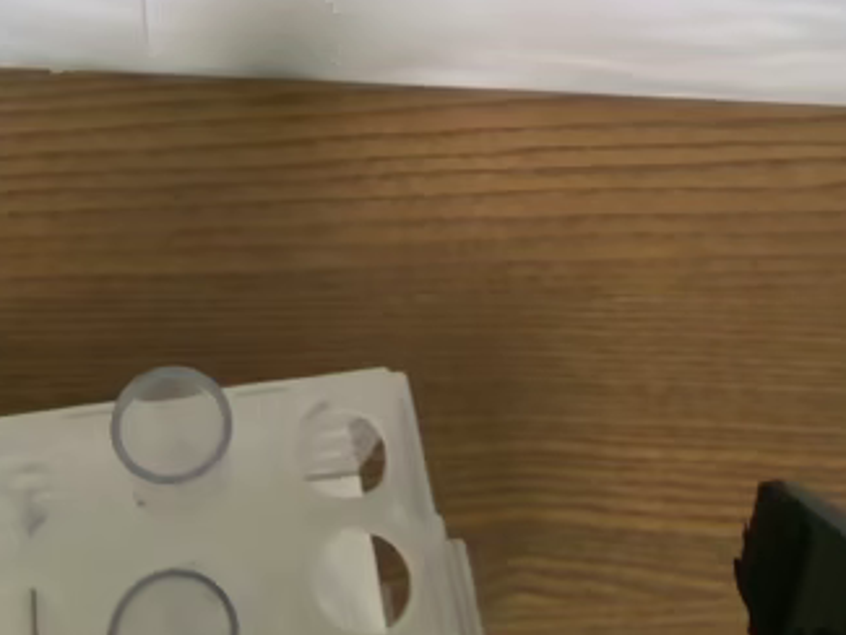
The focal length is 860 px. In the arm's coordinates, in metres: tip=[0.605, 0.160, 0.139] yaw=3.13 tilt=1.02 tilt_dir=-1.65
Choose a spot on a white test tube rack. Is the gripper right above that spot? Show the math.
White test tube rack: at (264, 537)
Spot straight below the gripper: (303, 607)
Offset right in the image: about -0.007 m
Offset up in the image: about 0.012 m
Image right, in the arm's axes = (cos(yaw), sin(yaw)) = (cos(3.13), sin(3.13)) = (-1.000, 0.012)
Image up, in the arm's axes = (-sin(yaw), cos(yaw)) = (-0.012, -1.000)
Move = offset right * image right + offset up * image up = -0.007 * (-1.000, 0.012) + 0.012 * (-0.012, -1.000) = (0.007, -0.012) m
New position = tip + move = (0.605, 0.160) + (0.007, -0.012) = (0.612, 0.148) m
Distance to move = sqrt(0.007^2 + (-0.012)^2) = 0.014 m
Lined up (within 0.02 m)? 0.014 < 0.02, so yes
